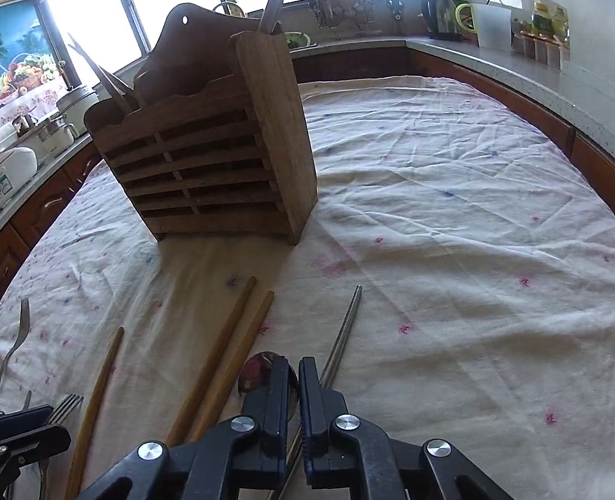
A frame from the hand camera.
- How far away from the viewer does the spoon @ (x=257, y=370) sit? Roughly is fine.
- 5 inches from the camera.
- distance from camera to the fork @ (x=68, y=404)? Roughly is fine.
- Close to 5 inches.
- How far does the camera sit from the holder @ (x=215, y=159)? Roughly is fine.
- Approximately 7 inches.
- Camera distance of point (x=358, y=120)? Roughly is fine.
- Maybe 14 inches.
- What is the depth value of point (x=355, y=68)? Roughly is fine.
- Around 40 inches.
